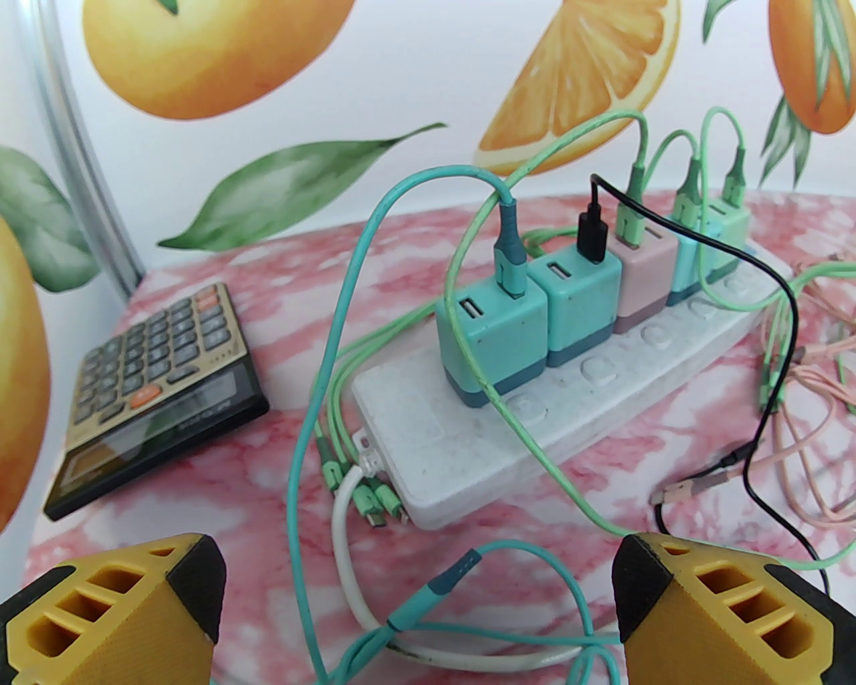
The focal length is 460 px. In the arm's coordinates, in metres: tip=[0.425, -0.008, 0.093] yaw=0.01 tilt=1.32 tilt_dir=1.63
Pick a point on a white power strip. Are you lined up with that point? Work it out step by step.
White power strip: at (450, 457)
Where the gripper would land, going straight down: (426, 618)
Offset right in the image ≈ 0.014 m
Offset up in the image ≈ 0.063 m
Image right, in the arm's axes = (cos(yaw), sin(yaw)) = (cos(0.01), sin(0.01)) = (1.000, 0.010)
Image up, in the arm's axes = (-sin(yaw), cos(yaw)) = (-0.010, 1.000)
Move = offset right * image right + offset up * image up = 0.014 * (1.000, 0.010) + 0.063 * (-0.010, 1.000) = (0.013, 0.063) m
Goal = tip + move = (0.425, -0.008) + (0.013, 0.063) = (0.438, 0.055) m
Distance to move = sqrt(0.013^2 + 0.063^2) = 0.064 m
Lined up (within 0.02 m)? 0.064 >= 0.02, so no
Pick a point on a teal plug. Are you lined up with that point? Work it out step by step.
Teal plug: at (580, 289)
Where the gripper would land, going straight down: (426, 618)
Offset right in the image ≈ 0.074 m
Offset up in the image ≈ 0.102 m
Image right, in the arm's axes = (cos(yaw), sin(yaw)) = (cos(0.01), sin(0.01)) = (1.000, 0.010)
Image up, in the arm's axes = (-sin(yaw), cos(yaw)) = (-0.010, 1.000)
Move = offset right * image right + offset up * image up = 0.074 * (1.000, 0.010) + 0.102 * (-0.010, 1.000) = (0.073, 0.103) m
Goal = tip + move = (0.425, -0.008) + (0.073, 0.103) = (0.498, 0.095) m
Distance to move = sqrt(0.073^2 + 0.103^2) = 0.126 m
Lined up (within 0.02 m)? 0.126 >= 0.02, so no
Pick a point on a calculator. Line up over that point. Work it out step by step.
Calculator: at (170, 384)
Where the gripper would land, going straight down: (426, 618)
Offset right in the image ≈ -0.143 m
Offset up in the image ≈ 0.126 m
Image right, in the arm's axes = (cos(yaw), sin(yaw)) = (cos(0.01), sin(0.01)) = (1.000, 0.010)
Image up, in the arm's axes = (-sin(yaw), cos(yaw)) = (-0.010, 1.000)
Move = offset right * image right + offset up * image up = -0.143 * (1.000, 0.010) + 0.126 * (-0.010, 1.000) = (-0.144, 0.125) m
Goal = tip + move = (0.425, -0.008) + (-0.144, 0.125) = (0.281, 0.117) m
Distance to move = sqrt((-0.144)^2 + 0.125^2) = 0.191 m
Lined up before moving (within 0.02 m)? 0.191 >= 0.02, so no
